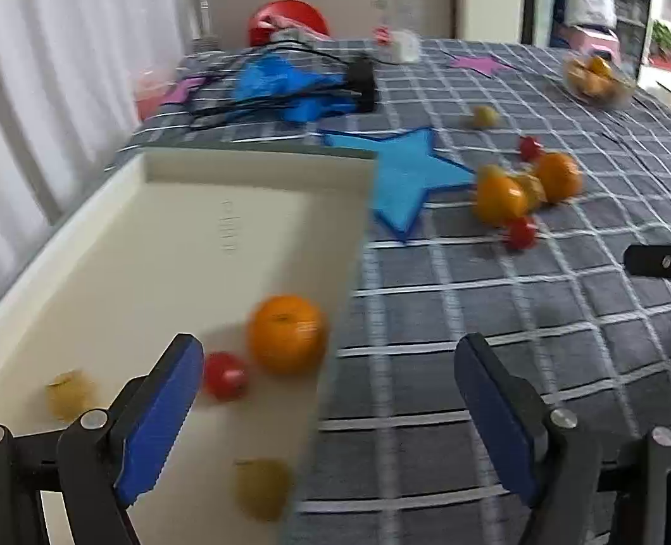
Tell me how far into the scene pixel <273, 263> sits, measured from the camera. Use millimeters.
about 232 millimeters
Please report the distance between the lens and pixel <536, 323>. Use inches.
about 8 inches
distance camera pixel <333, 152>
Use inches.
about 11 inches
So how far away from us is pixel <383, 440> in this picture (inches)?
about 6 inches
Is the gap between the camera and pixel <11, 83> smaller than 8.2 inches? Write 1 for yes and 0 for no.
0
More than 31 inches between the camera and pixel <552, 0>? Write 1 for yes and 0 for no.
1
